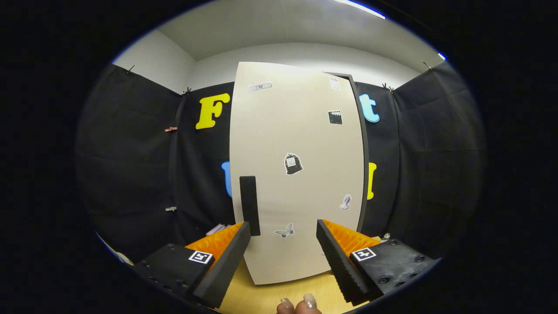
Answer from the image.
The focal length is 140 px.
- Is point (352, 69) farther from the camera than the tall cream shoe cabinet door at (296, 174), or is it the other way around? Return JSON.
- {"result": "point (352, 69)"}
